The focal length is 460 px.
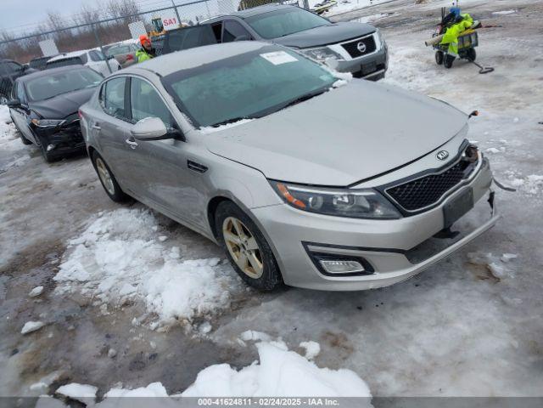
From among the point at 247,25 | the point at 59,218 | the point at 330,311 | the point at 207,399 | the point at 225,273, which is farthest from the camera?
the point at 247,25

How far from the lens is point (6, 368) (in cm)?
324

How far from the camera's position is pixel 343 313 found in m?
3.02

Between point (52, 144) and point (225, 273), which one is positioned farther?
point (52, 144)

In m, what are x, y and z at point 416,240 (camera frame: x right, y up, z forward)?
(0.83, -0.21, 2.65)

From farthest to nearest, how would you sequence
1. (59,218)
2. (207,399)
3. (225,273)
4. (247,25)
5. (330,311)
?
(247,25) > (59,218) > (225,273) > (330,311) > (207,399)

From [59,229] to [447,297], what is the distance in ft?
14.9

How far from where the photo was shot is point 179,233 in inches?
183

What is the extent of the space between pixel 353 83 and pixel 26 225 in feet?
14.9

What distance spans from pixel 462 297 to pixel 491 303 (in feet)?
0.55

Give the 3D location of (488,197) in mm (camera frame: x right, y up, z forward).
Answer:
(1499, 44, 3191)

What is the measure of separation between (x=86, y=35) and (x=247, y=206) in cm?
2078

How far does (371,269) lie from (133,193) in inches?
122

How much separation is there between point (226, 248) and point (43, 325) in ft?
5.27

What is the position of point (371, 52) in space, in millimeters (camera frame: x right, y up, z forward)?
(1625, 2469, 7523)

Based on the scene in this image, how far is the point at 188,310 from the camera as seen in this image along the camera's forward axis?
10.9 feet

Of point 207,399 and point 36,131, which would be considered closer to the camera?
point 207,399

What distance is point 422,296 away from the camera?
9.83 ft

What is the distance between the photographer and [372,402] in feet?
7.71

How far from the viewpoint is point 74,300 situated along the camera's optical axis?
3.91 m

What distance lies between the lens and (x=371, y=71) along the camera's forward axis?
7.52 meters

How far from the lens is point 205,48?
14.4ft
